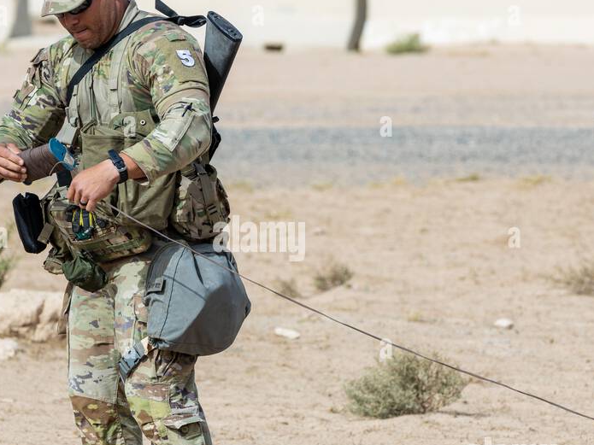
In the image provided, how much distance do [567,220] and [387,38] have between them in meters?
11.3

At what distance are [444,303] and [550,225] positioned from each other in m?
2.60

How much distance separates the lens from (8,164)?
15.2 ft

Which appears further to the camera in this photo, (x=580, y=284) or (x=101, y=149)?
(x=580, y=284)

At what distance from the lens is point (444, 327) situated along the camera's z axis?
30.6 feet

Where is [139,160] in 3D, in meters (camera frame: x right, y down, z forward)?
(-0.47, -0.19, 4.35)

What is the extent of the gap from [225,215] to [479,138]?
11.8 meters

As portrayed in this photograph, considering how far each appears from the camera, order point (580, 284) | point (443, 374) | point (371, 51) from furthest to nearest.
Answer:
1. point (371, 51)
2. point (580, 284)
3. point (443, 374)

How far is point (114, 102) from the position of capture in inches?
184

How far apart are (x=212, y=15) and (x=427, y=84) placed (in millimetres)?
15756

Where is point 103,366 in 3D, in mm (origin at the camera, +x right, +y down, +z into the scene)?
(-645, 482, 4794)

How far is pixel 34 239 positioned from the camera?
15.8ft

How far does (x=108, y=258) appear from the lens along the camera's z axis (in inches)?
187

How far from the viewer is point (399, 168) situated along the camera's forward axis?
14.7m

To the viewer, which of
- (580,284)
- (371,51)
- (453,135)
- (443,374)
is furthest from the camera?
(371,51)

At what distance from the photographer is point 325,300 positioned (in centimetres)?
1004

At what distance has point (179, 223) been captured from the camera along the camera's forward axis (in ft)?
15.3

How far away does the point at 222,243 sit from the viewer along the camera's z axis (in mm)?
4926

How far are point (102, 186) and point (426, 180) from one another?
994cm

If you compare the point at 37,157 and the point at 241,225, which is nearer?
the point at 37,157

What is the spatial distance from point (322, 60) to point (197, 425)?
17953 mm

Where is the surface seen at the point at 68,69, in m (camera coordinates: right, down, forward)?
(-0.76, -0.51, 4.83)
